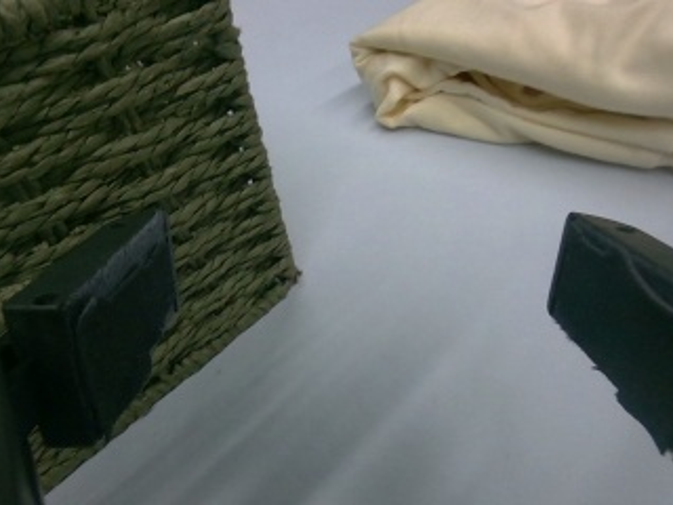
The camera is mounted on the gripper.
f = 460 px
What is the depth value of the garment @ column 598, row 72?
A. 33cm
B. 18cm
B. 18cm

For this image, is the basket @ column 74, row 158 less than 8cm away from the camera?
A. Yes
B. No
B. No

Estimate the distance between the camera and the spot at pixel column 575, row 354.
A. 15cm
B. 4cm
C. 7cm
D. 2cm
A. 15cm

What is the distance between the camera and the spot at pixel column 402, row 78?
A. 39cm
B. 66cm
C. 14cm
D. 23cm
D. 23cm

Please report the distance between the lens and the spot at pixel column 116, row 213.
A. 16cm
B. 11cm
B. 11cm

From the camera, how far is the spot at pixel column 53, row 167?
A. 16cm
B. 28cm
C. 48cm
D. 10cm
D. 10cm

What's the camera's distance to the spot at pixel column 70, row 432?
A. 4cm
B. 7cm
B. 7cm

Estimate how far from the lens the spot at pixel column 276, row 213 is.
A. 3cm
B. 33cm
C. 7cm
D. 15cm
D. 15cm

